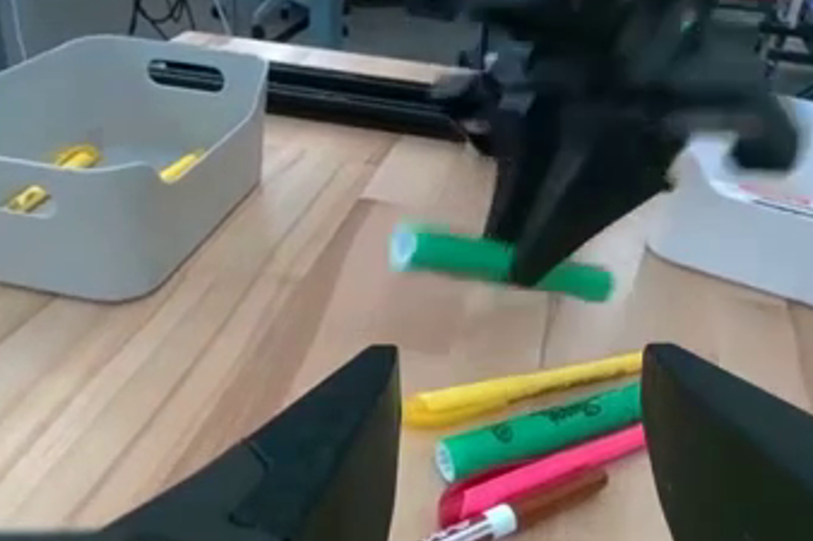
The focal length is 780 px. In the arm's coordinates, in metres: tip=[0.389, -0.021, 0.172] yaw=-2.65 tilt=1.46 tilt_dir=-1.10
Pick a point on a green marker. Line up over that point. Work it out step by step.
Green marker: at (499, 263)
Spot straight below the gripper: below the image
Gap right in the image ~ 0.017 m
Gap up in the image ~ 0.192 m
Image right, in the arm's axes = (cos(yaw), sin(yaw)) = (cos(-2.65), sin(-2.65)) = (-0.882, -0.472)
Image up, in the arm's axes = (-sin(yaw), cos(yaw)) = (0.472, -0.882)
Move = gap right * image right + gap up * image up = 0.017 * (-0.882, -0.472) + 0.192 * (0.472, -0.882) = (0.076, -0.177) m
Goal = tip + move = (0.389, -0.021) + (0.076, -0.177) = (0.465, -0.198) m
Distance to move = sqrt(0.076**2 + (-0.177)**2) = 0.193 m
Lined up already (within 0.02 m)? 0.193 >= 0.02, so no
